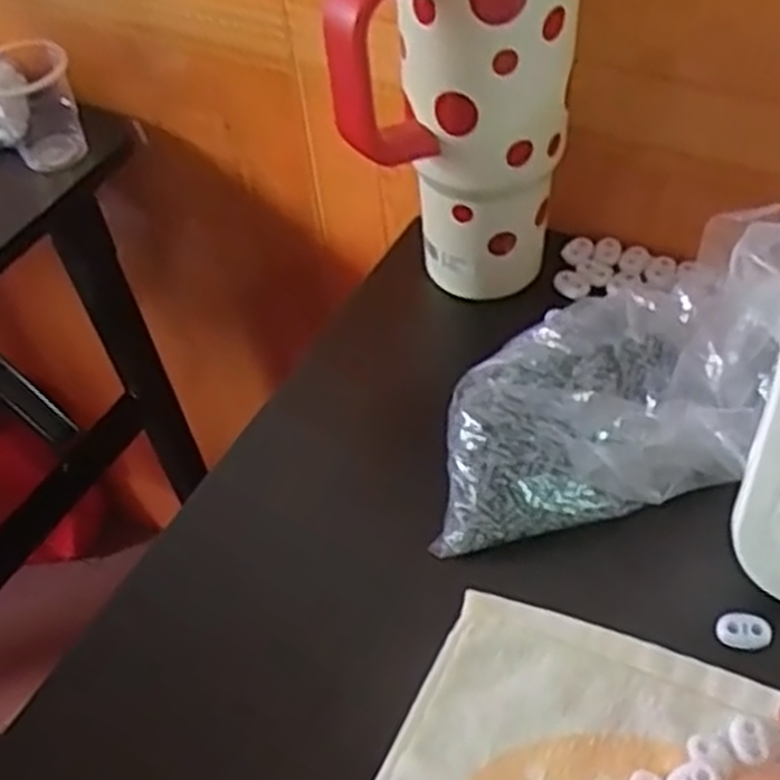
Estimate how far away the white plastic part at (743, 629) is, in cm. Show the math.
Opposite edges: (714, 627), (773, 636)
Real size ≈ 2.6 cm
Size in the image = √((773 - 714)² + (636 - 627)²) = 60 px
Focal length ≈ 890 px
Distance = focal length × real size / size in the image = 890 × 2.6 / 60 = 38.6 cm
